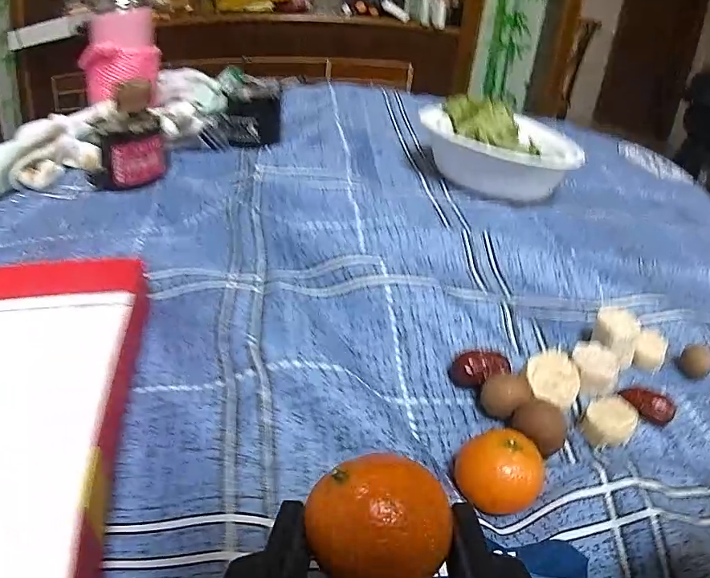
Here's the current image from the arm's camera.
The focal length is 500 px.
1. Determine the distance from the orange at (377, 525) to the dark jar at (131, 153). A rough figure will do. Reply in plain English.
The estimated distance from the dark jar at (131, 153) to the orange at (377, 525) is 363 millimetres.
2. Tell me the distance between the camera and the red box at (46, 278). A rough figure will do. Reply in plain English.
The depth at the red box at (46, 278) is 235 millimetres.
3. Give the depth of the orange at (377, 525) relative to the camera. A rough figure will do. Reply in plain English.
The distance between the lens and the orange at (377, 525) is 93 millimetres.
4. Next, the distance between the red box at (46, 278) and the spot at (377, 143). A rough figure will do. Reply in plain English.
As the crow flies, the red box at (46, 278) to the spot at (377, 143) is 346 millimetres.
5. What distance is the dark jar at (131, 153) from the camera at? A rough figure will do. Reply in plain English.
The dark jar at (131, 153) sits 361 millimetres from the camera.
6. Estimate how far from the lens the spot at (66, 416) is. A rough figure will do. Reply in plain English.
Looking through the camera, the spot at (66, 416) is about 183 millimetres away.
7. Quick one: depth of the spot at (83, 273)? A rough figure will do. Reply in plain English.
The distance between the lens and the spot at (83, 273) is 239 millimetres.
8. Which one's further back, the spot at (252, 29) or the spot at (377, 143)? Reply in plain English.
Between the spot at (252, 29) and the spot at (377, 143), the more distant from the lens is the spot at (252, 29).
